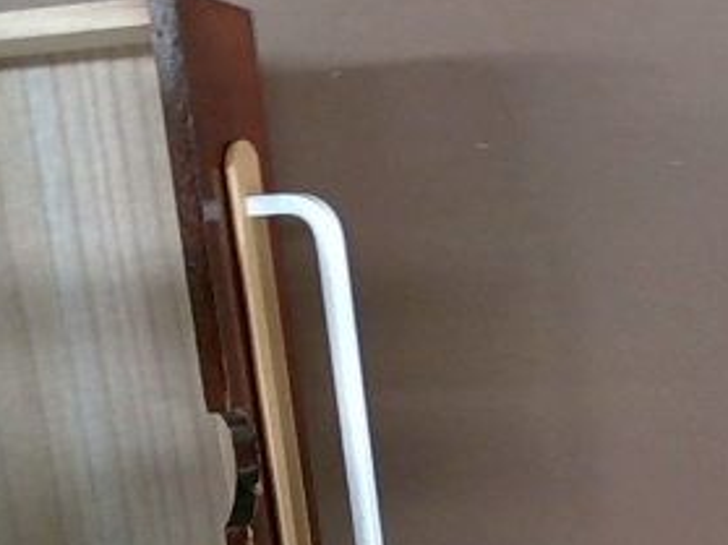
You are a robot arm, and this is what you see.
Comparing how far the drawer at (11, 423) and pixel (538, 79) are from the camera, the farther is pixel (538, 79).
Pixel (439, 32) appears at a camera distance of 49.0 centimeters.
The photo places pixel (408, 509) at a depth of 53.9 centimeters.
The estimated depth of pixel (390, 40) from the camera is 49.7 centimeters.
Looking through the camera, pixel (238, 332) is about 33.6 centimeters away.
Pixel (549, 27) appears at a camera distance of 47.6 centimeters.
